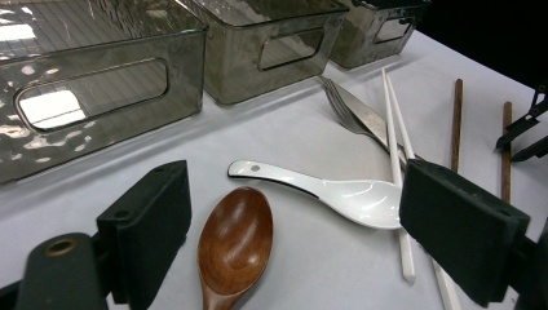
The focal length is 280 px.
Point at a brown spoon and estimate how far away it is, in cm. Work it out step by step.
Position in the image: (234, 246)
Endpoints: (198, 248), (270, 248)
Size in the image = 270 - 198 = 72 px
Real size ≈ 4.1 cm
Depth = focal length × real size / size in the image = 280 × 4.1 / 72 = 15.9 cm
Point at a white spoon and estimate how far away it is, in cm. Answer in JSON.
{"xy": [363, 199], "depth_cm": 20.5}
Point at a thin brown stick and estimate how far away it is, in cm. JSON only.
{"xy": [458, 106], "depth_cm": 34.9}
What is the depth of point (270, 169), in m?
0.204
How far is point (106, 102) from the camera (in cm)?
22.4
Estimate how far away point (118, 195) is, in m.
0.178
